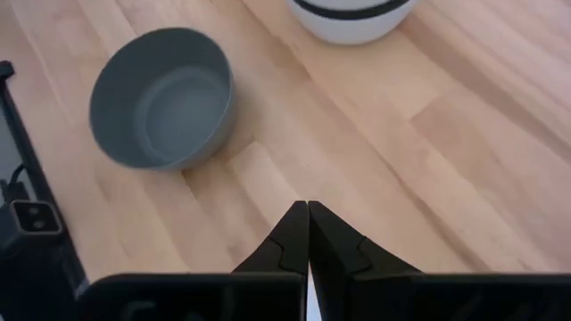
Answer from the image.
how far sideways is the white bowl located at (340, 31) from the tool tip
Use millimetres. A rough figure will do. I'd say 48mm to the right.
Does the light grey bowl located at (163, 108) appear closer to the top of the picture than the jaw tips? Yes.
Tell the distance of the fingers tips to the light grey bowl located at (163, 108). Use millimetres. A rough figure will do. Distance is 303mm.
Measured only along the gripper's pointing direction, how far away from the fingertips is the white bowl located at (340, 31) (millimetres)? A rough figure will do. I'd say 235mm.
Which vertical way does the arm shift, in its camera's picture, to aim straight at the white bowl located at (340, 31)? Up, in the image.
